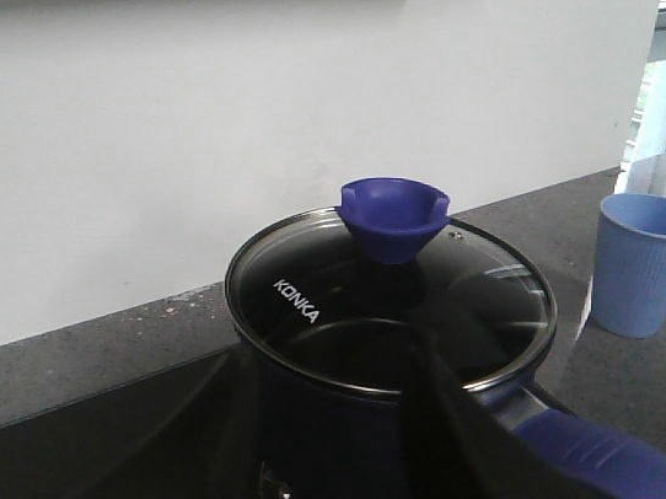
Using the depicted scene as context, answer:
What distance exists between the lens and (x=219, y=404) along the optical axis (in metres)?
0.085

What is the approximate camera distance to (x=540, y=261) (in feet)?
2.016

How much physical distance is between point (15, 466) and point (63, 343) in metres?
0.121

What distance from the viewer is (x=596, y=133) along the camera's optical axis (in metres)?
0.784

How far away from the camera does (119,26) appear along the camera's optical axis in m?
0.432

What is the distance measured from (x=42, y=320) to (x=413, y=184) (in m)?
0.351

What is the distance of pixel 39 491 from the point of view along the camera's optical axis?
38.1 centimetres

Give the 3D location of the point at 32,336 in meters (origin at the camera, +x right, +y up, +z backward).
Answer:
(-0.248, -0.071, -0.505)

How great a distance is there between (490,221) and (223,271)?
0.308 meters

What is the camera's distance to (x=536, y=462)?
0.240 feet

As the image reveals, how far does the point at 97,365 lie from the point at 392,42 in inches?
15.01

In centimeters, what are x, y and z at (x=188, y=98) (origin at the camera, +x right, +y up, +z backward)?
(-11.7, 12.2, -48.2)

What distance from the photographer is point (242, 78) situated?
0.499m

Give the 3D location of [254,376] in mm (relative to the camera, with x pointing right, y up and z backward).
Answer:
(-13, -21, -100)

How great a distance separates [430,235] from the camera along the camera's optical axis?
0.929 ft

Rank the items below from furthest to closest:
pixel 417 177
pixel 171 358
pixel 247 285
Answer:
pixel 417 177, pixel 171 358, pixel 247 285

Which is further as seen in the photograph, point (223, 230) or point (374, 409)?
point (223, 230)

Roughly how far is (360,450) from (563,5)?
0.572 meters

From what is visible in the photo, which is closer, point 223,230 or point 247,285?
point 247,285

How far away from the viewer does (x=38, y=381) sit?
46.2 centimetres

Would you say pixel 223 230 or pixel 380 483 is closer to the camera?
pixel 380 483

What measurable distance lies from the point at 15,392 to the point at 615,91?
2.418 ft

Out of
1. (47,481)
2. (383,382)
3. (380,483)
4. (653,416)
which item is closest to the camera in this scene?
(383,382)
